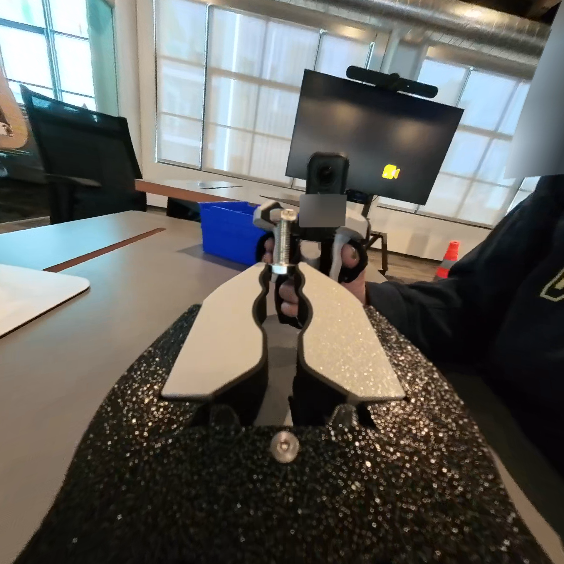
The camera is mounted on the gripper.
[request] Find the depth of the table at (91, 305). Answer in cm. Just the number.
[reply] 27.7
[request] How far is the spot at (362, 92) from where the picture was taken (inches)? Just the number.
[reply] 93.2
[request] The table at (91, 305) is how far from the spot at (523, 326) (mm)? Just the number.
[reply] 455
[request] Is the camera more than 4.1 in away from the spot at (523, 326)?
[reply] Yes.
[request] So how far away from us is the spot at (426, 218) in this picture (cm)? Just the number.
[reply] 401.9
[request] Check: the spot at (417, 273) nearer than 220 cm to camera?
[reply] No.
